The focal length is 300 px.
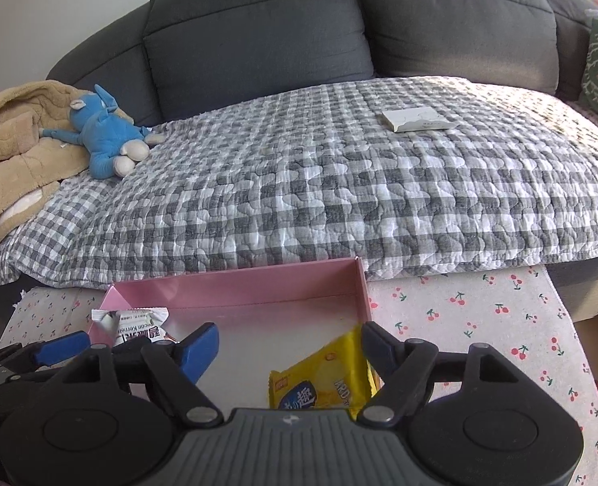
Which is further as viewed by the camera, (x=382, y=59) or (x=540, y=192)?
(x=382, y=59)

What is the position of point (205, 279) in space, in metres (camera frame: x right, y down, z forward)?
(-0.082, 0.032, 0.254)

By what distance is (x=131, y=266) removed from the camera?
31.5 centimetres

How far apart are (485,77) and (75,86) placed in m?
1.178

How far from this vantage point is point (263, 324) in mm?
253

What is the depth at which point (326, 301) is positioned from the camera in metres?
0.257

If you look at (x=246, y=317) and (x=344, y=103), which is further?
(x=344, y=103)

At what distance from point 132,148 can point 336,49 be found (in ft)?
1.643

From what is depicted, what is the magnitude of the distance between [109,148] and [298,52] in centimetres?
47.9

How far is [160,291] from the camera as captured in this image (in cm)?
26.8

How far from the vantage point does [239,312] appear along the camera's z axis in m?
0.268

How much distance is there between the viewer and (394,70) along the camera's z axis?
612mm

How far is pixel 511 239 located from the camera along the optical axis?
23.3 cm

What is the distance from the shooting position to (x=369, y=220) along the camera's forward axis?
0.263 metres

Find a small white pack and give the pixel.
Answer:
(417, 119)

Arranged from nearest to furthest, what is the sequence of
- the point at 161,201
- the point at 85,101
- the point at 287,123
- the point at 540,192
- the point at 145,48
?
the point at 540,192 → the point at 161,201 → the point at 287,123 → the point at 85,101 → the point at 145,48

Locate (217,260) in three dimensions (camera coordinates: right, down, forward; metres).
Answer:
(-0.082, 0.017, 0.293)

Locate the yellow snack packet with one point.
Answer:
[324,380]

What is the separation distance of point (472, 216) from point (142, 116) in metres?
0.813
